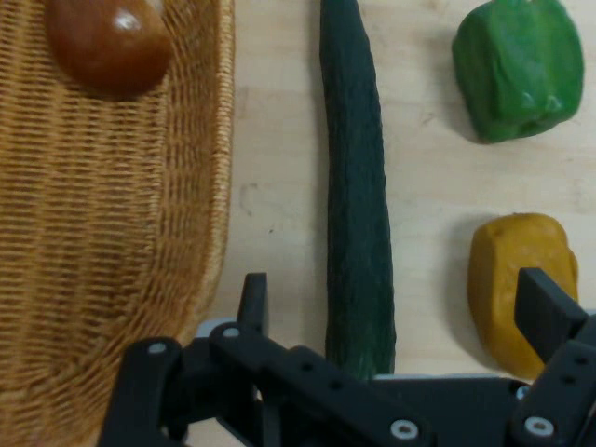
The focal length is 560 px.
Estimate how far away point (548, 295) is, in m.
0.159
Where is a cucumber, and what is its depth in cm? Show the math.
Pixel: (360, 323)
Edges: (328, 190), (384, 189)
Size in the image = √((384 − 328)² + (190 − 189)²) = 56 px
Physical size ≈ 3.3 cm
Distance from the camera = focal length × physical size ÷ size in the image = 560 × 3.3 ÷ 56 = 33.0 cm
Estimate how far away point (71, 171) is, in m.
0.346
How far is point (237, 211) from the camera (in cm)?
35.4
